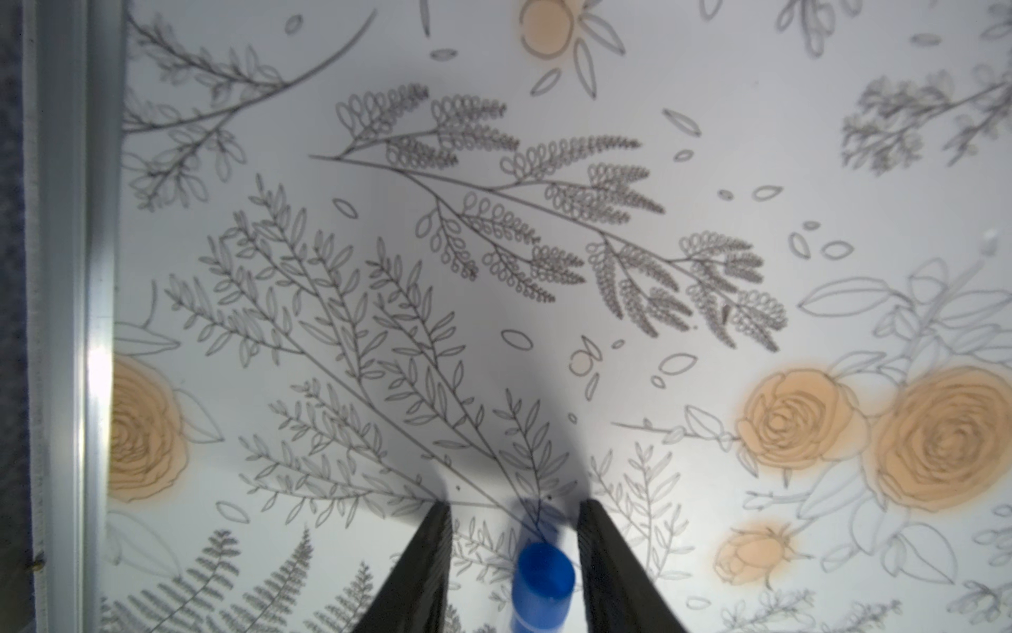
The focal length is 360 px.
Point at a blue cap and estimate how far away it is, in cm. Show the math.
Position in the image: (546, 574)
Edges: (513, 579), (572, 593)
Span in the image = sqrt((572 - 513)^2 + (593 - 579)^2) = 61 px
Actual span ≈ 1.5 cm
Distance from the camera = focal length * actual span / span in the image = 360 * 1.5 / 61 = 8.9 cm
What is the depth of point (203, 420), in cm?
9.0
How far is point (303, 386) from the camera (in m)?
0.088
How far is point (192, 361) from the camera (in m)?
0.086
